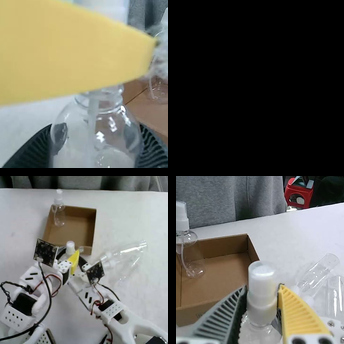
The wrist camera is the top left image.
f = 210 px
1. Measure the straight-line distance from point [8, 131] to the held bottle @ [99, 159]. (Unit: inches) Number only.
9.8
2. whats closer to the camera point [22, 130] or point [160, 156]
point [160, 156]
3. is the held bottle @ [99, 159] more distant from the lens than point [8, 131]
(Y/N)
N
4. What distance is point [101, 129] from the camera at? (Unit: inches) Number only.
3.7
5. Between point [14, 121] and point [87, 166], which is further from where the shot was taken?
point [14, 121]
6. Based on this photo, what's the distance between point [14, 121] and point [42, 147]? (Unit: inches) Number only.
9.7
